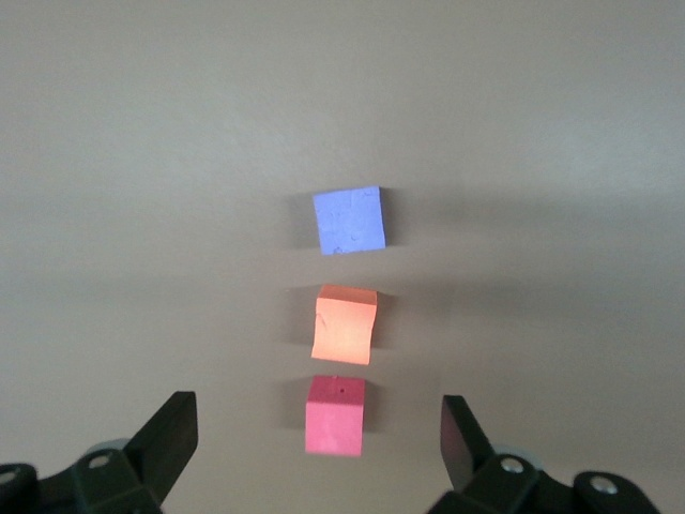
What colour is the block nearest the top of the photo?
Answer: Blue
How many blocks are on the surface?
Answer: Three blocks
Is the purple-blue block near 348,220 nearer the camera than point 152,260, or is it the reverse?
Answer: The purple-blue block near 348,220
The red-pink block near 334,413 is less than 30 inches from camera, true?
Answer: Yes
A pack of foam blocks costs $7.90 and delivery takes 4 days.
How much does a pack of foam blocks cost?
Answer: A pack of foam blocks costs $7.90.
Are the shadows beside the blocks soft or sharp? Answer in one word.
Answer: Soft
what's the real distance point 306,227 to the orange block near 345,324
Answer: 4.6 inches
